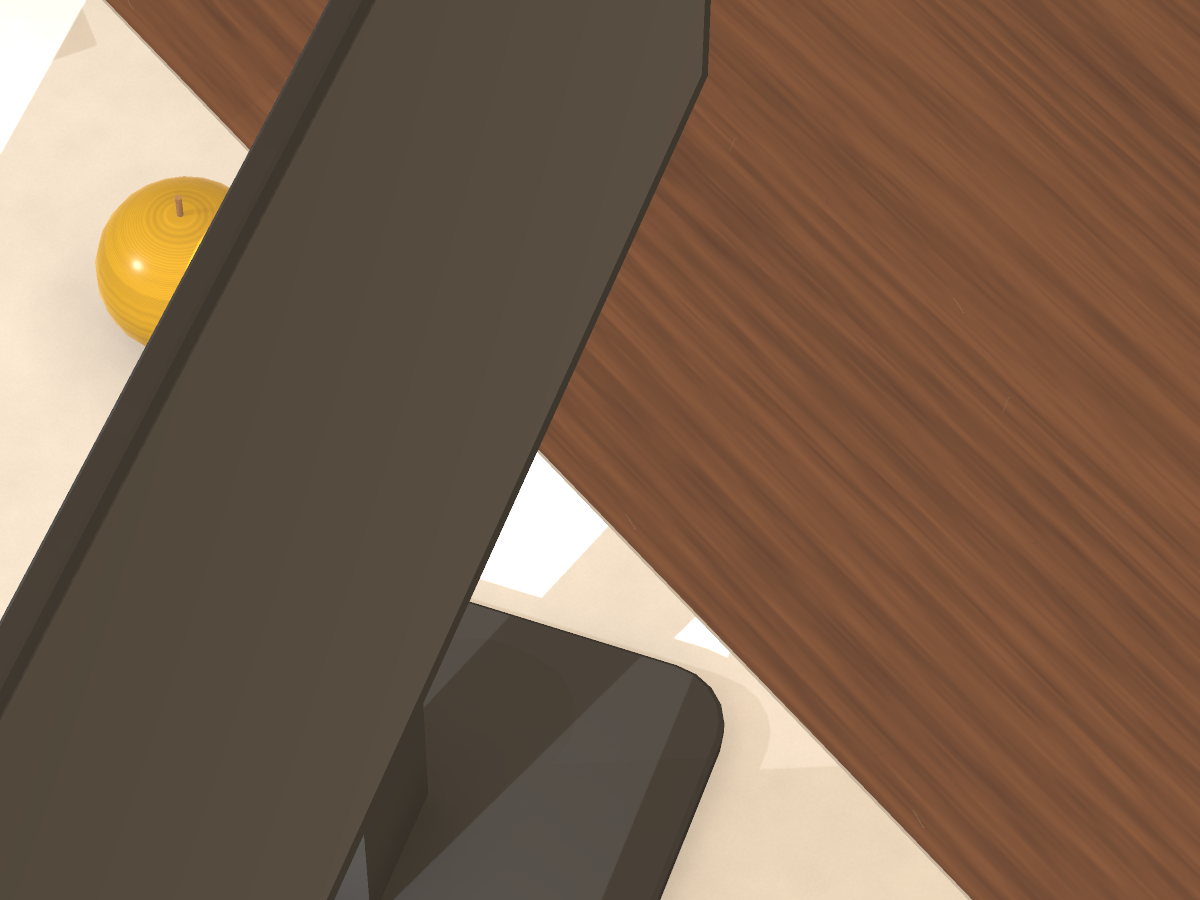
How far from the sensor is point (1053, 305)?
8.098ft

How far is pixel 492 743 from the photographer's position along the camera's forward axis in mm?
1481

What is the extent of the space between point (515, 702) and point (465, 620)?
40mm

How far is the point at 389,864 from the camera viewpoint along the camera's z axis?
1.441 meters

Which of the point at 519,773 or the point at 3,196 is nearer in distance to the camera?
the point at 519,773

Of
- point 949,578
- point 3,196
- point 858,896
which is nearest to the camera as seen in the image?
point 858,896

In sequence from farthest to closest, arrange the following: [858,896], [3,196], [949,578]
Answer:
[949,578] > [3,196] > [858,896]

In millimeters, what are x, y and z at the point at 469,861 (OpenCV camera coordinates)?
(-46, 145, 1453)

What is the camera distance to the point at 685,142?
2539mm

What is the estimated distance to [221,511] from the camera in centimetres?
107.7

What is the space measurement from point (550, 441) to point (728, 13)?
34.9 cm

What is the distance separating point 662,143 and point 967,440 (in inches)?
37.37

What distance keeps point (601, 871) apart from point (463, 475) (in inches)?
7.41

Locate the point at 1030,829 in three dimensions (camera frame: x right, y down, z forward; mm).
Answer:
(235, 208, 2260)

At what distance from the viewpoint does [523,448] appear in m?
1.409

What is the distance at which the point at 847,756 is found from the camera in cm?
228.6

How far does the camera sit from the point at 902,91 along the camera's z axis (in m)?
2.564

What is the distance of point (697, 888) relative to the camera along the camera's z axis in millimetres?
1459

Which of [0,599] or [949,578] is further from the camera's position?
[949,578]

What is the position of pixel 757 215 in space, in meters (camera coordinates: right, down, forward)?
(0.096, -0.142, 2.507)

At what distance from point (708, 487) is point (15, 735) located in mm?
1440

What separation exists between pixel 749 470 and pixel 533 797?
0.942 metres
